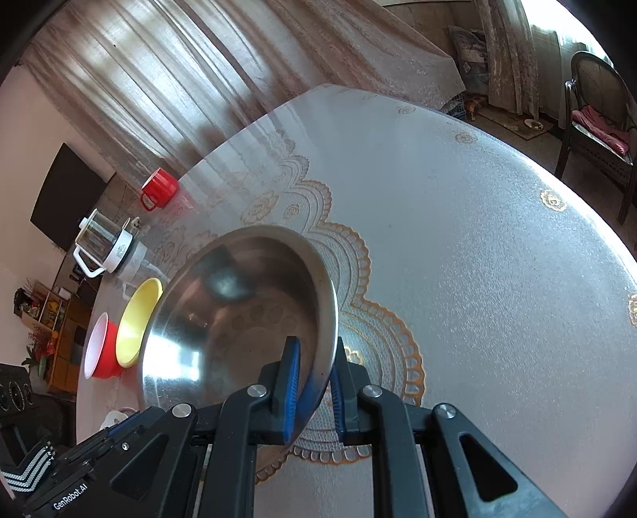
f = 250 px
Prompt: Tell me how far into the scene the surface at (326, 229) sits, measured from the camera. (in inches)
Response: 8.7 inches

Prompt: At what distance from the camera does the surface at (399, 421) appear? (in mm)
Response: 61 millimeters

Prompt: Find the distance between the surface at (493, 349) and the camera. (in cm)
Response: 11.0 centimeters

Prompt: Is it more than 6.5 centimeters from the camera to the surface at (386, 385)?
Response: Yes

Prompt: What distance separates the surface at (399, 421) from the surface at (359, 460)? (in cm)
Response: 8.3 centimeters

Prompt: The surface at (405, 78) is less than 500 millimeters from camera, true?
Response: No

